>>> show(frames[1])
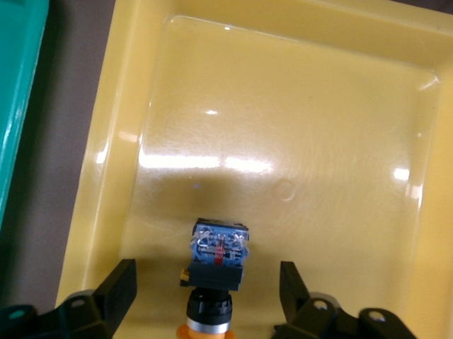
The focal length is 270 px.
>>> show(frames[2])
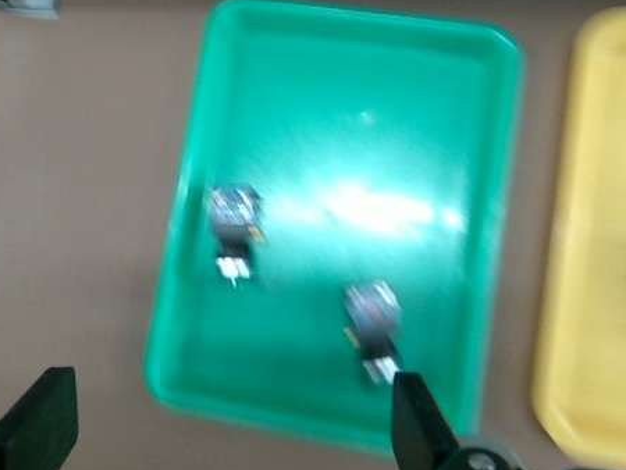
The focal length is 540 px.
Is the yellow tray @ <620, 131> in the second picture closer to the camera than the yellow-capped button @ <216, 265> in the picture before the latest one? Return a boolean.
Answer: False
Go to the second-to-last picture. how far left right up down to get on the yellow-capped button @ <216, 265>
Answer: Right 3 millimeters and up 1 millimeter
